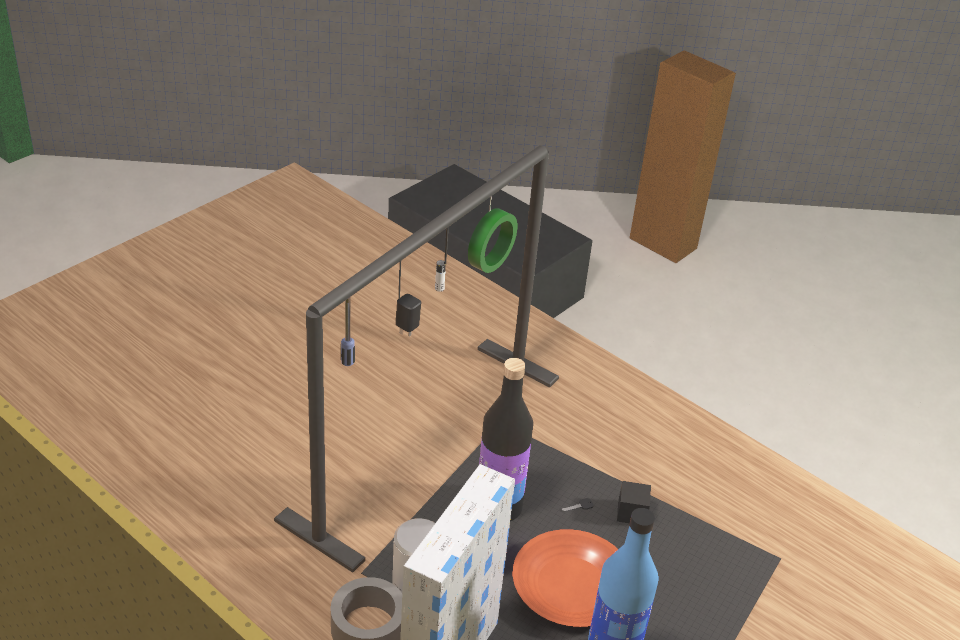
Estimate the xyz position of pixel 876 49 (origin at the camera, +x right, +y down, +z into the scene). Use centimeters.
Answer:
(131.2, -89.5, 407.4)

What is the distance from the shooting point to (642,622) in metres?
1.665

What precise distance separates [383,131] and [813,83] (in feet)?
4.845

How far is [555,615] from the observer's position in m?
1.798

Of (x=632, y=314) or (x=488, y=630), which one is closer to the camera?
(x=488, y=630)

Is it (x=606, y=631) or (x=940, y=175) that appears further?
(x=940, y=175)

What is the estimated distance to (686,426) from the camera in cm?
215.2

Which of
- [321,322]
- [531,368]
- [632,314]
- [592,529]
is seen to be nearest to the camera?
[321,322]

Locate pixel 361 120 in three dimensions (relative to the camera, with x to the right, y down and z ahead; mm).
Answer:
(-411, -693, 4276)

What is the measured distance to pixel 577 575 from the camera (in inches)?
73.69

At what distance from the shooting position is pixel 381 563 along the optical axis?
1.869m

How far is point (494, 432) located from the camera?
1.834 m

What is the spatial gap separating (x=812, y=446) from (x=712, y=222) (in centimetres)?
110.8

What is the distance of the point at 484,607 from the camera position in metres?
1.695

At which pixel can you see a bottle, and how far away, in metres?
(627, 585), 1.615 metres

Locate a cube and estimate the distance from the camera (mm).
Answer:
[632,499], 1943 mm

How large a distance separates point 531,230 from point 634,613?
0.685m

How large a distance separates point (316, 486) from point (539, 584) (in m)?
0.367

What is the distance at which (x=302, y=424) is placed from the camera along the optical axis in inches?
82.34
